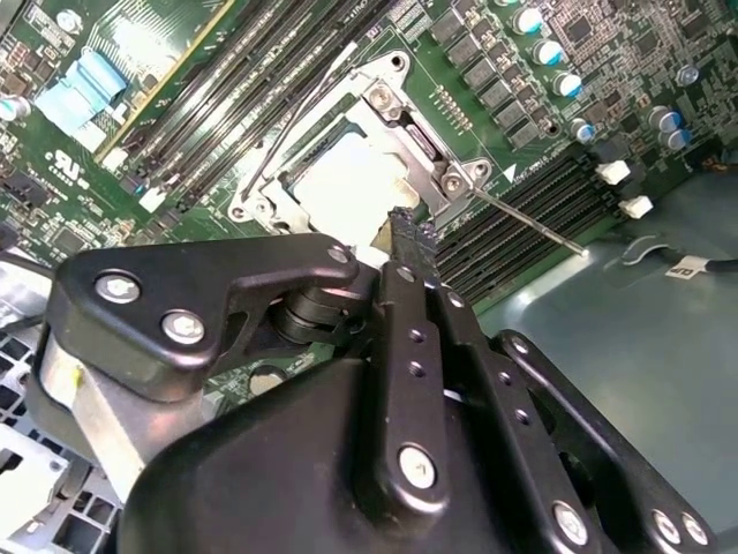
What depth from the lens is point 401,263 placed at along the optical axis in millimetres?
125

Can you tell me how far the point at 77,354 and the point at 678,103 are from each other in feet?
0.712

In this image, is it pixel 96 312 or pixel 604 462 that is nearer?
pixel 96 312

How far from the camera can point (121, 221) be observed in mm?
211

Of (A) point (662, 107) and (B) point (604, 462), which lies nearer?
(B) point (604, 462)

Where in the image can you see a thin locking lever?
(532, 219)

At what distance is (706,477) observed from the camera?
0.122 metres

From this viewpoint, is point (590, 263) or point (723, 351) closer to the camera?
point (723, 351)

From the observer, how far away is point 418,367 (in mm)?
84

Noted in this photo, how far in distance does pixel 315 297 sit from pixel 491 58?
0.124 metres

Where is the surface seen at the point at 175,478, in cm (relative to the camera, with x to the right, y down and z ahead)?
(-2.2, 2.4, 5.3)

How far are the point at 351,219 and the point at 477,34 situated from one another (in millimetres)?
87

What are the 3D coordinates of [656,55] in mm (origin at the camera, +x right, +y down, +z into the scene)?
(110, -83, 172)

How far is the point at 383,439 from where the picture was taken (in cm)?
6.4

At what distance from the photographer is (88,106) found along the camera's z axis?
181 mm

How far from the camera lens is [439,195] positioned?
19.3cm

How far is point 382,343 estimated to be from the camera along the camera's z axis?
0.286ft

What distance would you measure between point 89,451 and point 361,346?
2.20 inches
